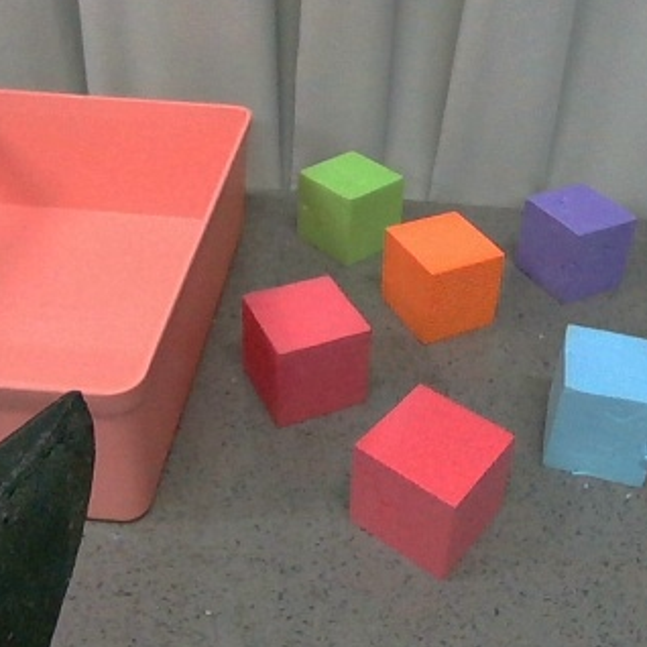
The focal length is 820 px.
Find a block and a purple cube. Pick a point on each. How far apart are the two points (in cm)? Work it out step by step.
Block: at (430, 466), depth: about 39.4 cm
Purple cube: at (576, 234), depth: about 58.2 cm
Difference in the image plane: about 17.4 cm
Depth difference = 58.2 - 39.4 = 18.8 cm
Straight-line distance = sqrt(difference in the image plane^2 + depth difference^2) = sqrt(17.4^2 + 18.8^2) = 25.6 cm
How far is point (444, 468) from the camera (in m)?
0.393
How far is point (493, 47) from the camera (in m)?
0.639
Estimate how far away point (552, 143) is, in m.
0.705
